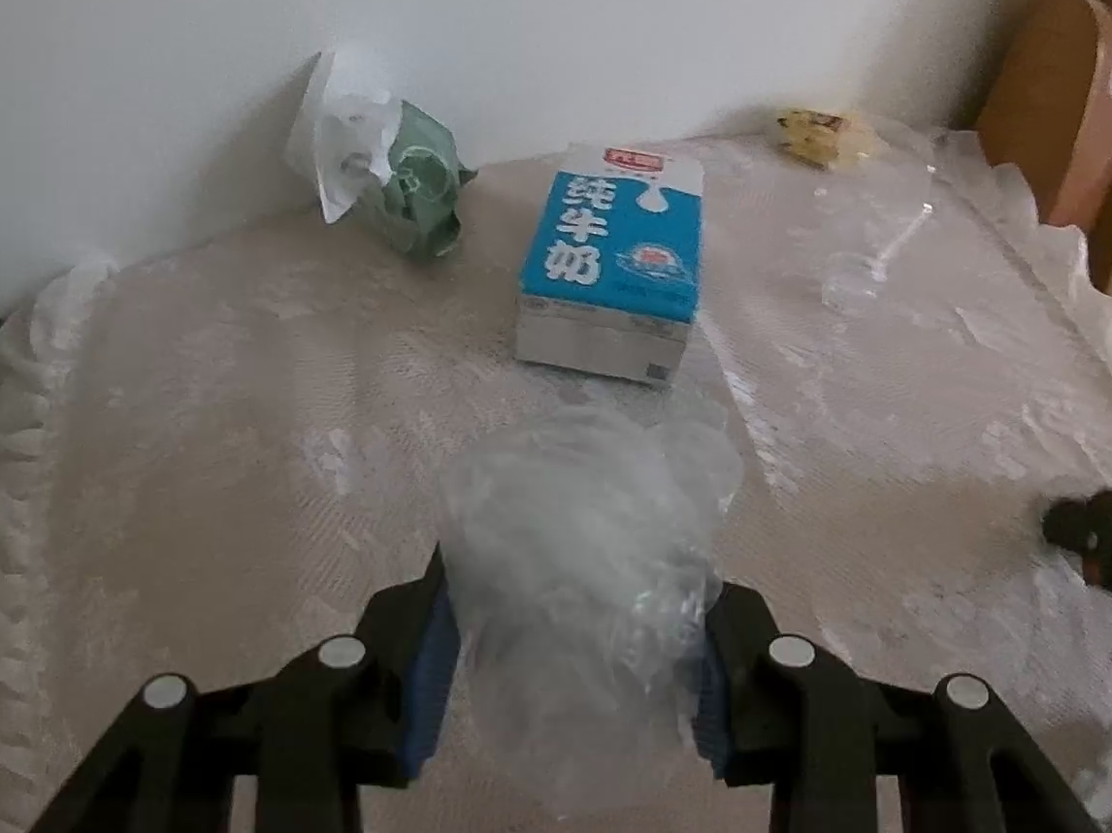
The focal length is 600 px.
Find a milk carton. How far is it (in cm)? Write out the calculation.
Position in the image: (608, 278)
Opposite edges: (532, 244), (699, 277)
Size in the image = √((699 - 532)² + (277 - 244)²) = 170 px
Actual size ≈ 6.3 cm
Distance from the camera = focal length · actual size / size in the image = 600 · 6.3 / 170 = 22.2 cm
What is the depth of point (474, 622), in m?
0.099
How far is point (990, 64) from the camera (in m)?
0.341
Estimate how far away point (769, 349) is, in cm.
25.0
